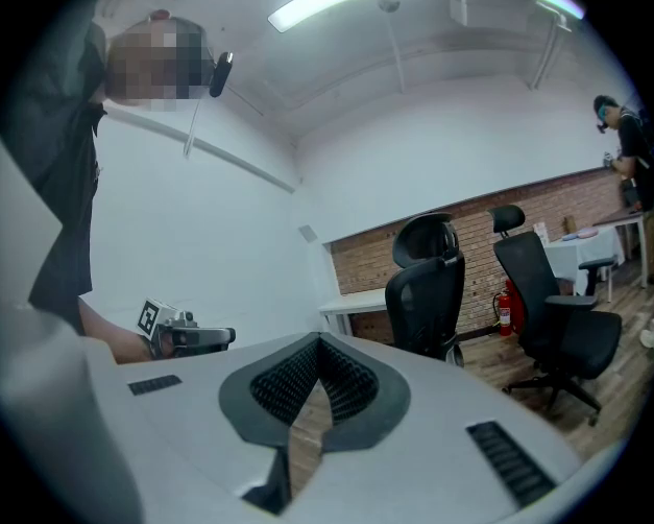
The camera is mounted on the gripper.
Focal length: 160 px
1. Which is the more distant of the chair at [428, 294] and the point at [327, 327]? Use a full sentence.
When the chair at [428, 294] and the point at [327, 327] are compared by camera distance, the farther is the point at [327, 327].
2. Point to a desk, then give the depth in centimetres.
[357, 303], 132 centimeters
